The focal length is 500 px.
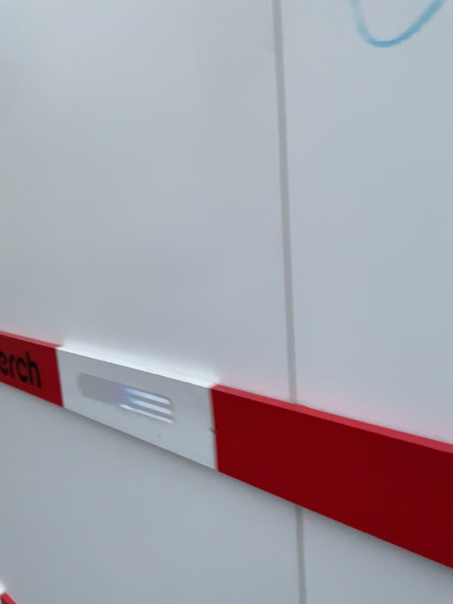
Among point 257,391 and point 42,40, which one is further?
point 42,40

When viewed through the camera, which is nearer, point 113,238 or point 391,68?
point 391,68

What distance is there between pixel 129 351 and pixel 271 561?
1.49 feet

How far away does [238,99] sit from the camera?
713 mm

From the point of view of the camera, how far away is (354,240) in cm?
62

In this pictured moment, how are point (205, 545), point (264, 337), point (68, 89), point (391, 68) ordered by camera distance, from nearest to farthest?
1. point (391, 68)
2. point (264, 337)
3. point (205, 545)
4. point (68, 89)

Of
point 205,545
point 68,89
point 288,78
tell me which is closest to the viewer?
point 288,78

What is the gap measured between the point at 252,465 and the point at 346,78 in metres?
0.56

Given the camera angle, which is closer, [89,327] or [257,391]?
[257,391]

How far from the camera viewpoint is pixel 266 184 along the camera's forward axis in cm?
70

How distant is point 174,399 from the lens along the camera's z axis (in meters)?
0.88

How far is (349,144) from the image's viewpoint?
61 centimetres

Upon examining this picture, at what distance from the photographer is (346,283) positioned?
2.10 feet

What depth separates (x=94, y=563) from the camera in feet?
4.16

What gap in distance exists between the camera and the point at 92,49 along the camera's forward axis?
0.93 meters

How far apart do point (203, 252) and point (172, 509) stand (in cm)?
53

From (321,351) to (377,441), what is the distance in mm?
136

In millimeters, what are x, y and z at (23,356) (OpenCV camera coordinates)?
(-529, 160, 1322)

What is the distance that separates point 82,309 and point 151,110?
46 cm

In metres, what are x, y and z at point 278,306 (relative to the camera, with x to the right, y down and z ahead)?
(0.08, 0.02, 0.72)

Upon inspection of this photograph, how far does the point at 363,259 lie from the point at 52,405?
95 cm

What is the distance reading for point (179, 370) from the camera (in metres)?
0.90

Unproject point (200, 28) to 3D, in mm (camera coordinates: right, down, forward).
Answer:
(-37, -392, 741)
